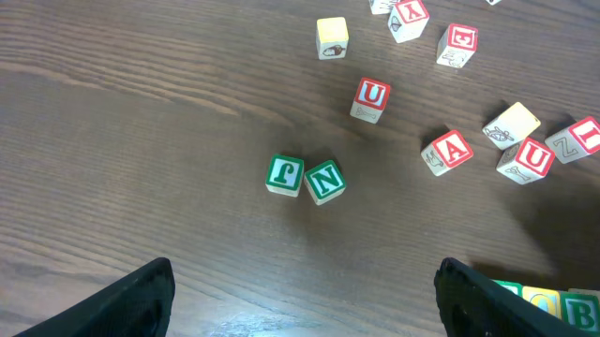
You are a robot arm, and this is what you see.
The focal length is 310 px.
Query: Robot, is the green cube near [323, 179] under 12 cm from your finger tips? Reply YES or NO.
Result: NO.
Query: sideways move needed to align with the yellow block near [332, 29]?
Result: Right 3.2 cm.
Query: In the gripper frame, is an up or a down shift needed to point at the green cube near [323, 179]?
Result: Down.
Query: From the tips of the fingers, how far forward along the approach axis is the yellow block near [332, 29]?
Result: Roughly 28.0 cm.
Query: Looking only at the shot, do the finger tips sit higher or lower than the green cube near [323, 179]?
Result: Lower.
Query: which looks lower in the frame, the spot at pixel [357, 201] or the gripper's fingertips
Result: The gripper's fingertips.
